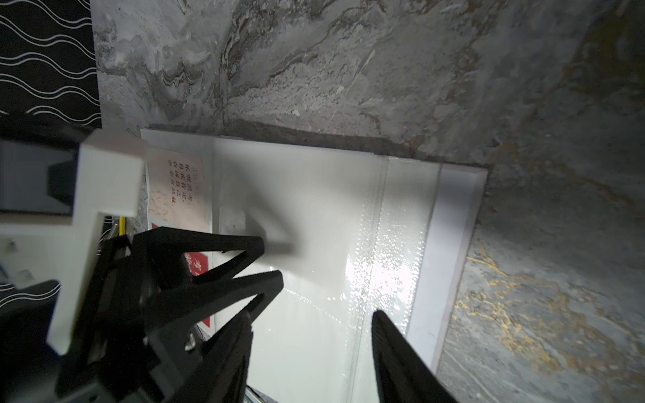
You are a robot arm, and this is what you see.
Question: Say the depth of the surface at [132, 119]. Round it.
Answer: The surface at [132, 119] sits about 35cm away.

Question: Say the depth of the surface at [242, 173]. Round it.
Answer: The surface at [242, 173] sits about 20cm away.

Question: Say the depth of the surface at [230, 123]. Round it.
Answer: The surface at [230, 123] sits about 23cm away.

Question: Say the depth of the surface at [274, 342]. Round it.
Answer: The surface at [274, 342] sits about 21cm away.

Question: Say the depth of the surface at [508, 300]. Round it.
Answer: The surface at [508, 300] sits about 13cm away.

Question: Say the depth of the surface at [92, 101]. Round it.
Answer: The surface at [92, 101] sits about 46cm away.

